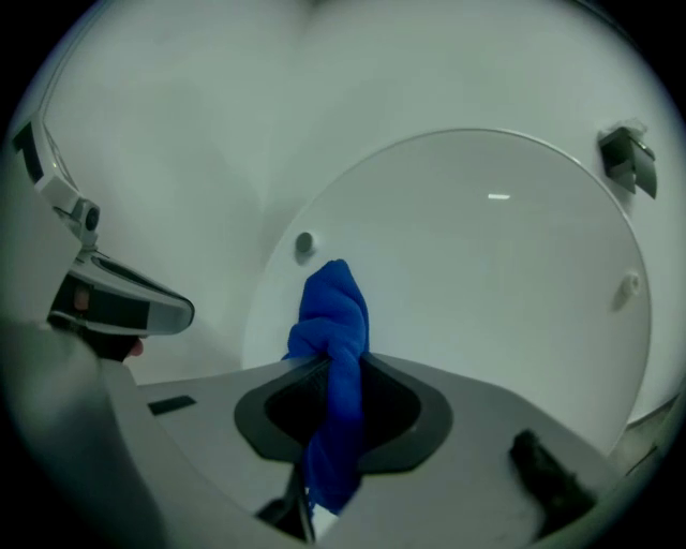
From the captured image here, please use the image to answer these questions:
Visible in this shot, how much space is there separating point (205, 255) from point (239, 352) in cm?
36.9

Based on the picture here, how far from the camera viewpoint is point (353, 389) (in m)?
0.090

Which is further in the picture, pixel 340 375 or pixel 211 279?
pixel 211 279

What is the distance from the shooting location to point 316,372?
0.078m

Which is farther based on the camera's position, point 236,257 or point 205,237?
point 236,257

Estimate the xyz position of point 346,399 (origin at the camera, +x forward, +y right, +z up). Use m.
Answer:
(0.089, 0.001, -0.082)

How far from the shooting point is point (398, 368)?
0.255 ft

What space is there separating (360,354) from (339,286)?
48mm

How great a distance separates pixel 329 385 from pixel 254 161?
66.4 cm

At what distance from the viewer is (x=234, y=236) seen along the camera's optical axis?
45.7 cm

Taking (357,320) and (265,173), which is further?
(265,173)

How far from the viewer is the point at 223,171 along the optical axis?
0.377 m

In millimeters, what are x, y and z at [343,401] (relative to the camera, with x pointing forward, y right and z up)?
(89, -1, -84)

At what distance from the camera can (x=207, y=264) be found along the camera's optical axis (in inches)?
15.55

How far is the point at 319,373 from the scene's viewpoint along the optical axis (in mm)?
82

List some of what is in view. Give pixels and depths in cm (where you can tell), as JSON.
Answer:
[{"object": "small bumper", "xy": [303, 245]}, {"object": "lid", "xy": [483, 267]}, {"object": "cloth", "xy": [336, 342], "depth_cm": 9.7}]

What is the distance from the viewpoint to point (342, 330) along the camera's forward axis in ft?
0.331

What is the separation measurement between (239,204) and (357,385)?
586mm
